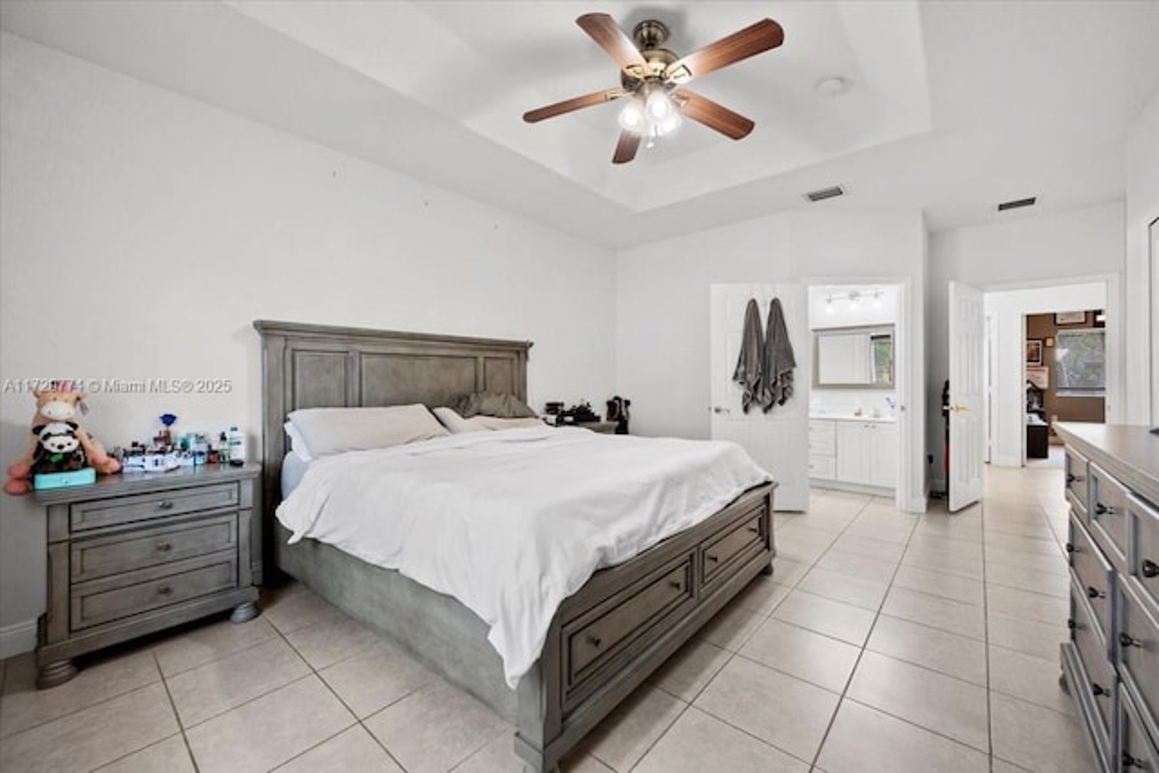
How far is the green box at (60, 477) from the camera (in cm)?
199.8
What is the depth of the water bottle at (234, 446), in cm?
267.4
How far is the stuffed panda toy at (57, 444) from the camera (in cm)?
203.5
